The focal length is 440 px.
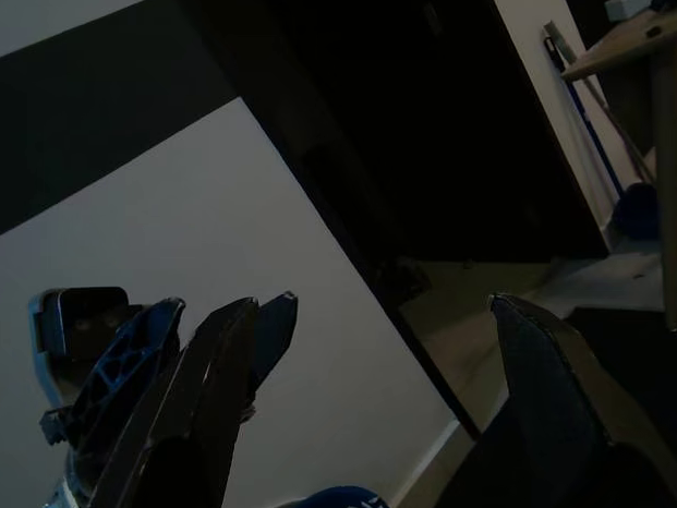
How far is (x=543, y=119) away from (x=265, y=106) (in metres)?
0.91

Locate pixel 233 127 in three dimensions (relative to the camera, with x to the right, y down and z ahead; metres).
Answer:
(-0.210, -0.254, 0.881)

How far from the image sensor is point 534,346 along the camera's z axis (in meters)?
0.09

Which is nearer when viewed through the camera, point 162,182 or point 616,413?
point 616,413

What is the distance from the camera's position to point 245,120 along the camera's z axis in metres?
0.89

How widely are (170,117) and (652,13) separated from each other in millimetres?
1017

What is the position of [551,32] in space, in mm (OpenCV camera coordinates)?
(668, -699, 1376)

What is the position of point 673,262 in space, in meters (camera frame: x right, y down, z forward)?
(0.779, 0.019, 1.027)

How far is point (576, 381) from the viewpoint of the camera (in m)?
0.07

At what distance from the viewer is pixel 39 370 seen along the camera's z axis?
228mm

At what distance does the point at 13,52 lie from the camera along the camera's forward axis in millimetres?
716

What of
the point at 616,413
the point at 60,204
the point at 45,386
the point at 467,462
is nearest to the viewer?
the point at 616,413

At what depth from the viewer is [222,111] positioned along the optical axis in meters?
0.87

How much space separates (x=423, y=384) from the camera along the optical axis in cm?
107.6

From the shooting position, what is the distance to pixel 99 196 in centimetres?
76.9

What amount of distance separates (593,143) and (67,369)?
1641 millimetres

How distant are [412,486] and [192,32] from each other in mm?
1078

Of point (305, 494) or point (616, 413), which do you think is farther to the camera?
point (305, 494)

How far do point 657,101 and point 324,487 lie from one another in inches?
41.39

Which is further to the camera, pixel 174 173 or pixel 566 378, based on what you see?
pixel 174 173

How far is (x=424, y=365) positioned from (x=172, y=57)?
34.02 inches

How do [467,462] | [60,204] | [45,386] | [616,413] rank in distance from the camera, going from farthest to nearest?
1. [467,462]
2. [60,204]
3. [45,386]
4. [616,413]

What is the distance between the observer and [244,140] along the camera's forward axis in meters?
0.89
